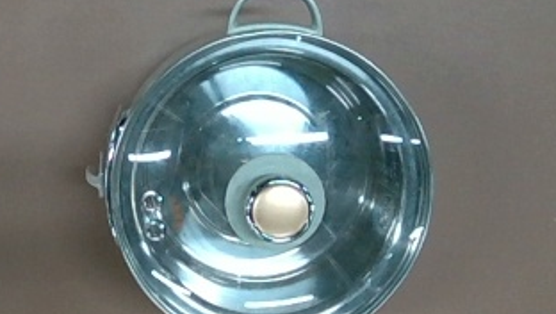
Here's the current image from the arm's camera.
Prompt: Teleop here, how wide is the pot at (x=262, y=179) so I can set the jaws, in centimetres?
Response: The pot at (x=262, y=179) is approximately 24.3 centimetres in width.

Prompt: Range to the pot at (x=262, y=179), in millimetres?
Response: From the lens, the pot at (x=262, y=179) is about 473 millimetres away.

